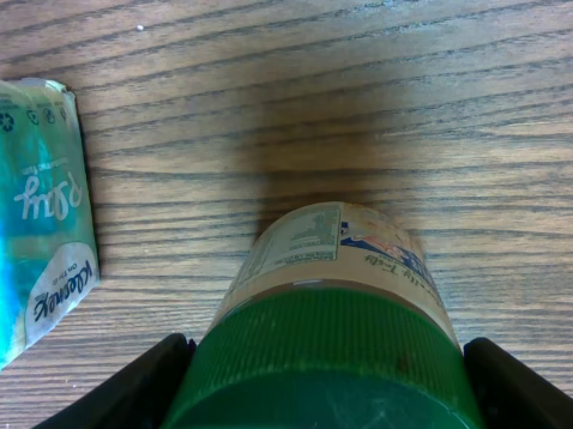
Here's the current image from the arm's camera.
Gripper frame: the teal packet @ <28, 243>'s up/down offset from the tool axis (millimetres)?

20 millimetres up

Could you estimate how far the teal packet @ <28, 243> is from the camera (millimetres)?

105 millimetres

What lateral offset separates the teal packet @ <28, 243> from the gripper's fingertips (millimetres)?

85 millimetres to the left

